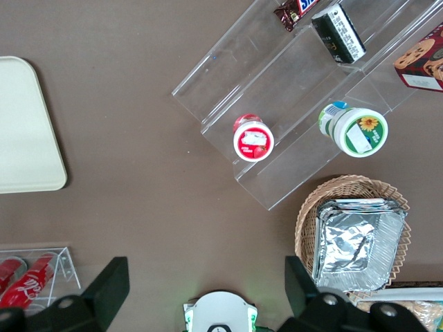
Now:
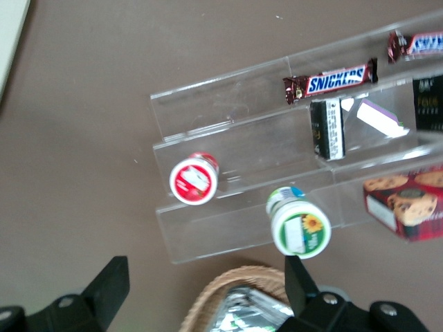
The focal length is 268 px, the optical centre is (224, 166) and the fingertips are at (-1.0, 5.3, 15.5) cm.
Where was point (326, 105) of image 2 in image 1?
[329, 16]
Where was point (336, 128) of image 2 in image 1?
[348, 31]
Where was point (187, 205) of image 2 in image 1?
[257, 162]
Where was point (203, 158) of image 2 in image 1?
[248, 119]
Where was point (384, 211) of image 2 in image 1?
[424, 78]
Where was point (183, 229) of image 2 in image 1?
[261, 182]
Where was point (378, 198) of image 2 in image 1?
[415, 71]
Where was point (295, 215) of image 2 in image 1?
[352, 124]
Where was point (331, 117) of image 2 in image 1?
[339, 24]
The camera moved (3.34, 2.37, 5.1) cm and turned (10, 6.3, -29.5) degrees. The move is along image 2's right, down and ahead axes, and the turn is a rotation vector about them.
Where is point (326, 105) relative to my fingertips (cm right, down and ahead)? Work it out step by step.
In image 1: (329, 16)
Lens distortion: small
Without the rotation = (329, 16) rotated by (-10, -6.3, 29.5) degrees = (335, 131)
Disparity in y = 131 - 105 = 26 px
Pixels from centre = 131 - 166 = -35 px
Depth = (focal length * move down - pixels from centre * move ahead) / disparity = (268 * 2.37 - (-35) * 5.1) / 26 = (635.16 - (-178.5)) / 26 = 813.66 / 26 = 31.3 cm
Right of the camera = (x - centre x) * depth / focal length = (326 - 224) * 31.3 / 268 = 11.9 cm
Down from the camera = (y - centre y) * depth / focal length = (105 - 166) * 31.3 / 268 = -7.1 cm
From the fingertips = (right, down, depth) - fingertips = (11.9, -7.1, 31.3) - (-1.0, 5.3, 15.5) = (12.9, -12.4, 15.8) cm
Would closing now pinch that exact spot? no
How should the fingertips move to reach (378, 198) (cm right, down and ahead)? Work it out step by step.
In image 1: (415, 71)
Lens distortion: small, but the point shifts too little to triangulate reliably
Depth: about 29.0 cm
Right of the camera: about 16.9 cm
Down from the camera: about 3.6 cm
From the fingertips = (right, down, depth) - fingertips = (16.9, 3.6, 29.0) - (-1.0, 5.3, 15.5) = (17.9, -1.7, 13.5) cm
Would closing now pinch that exact spot? no
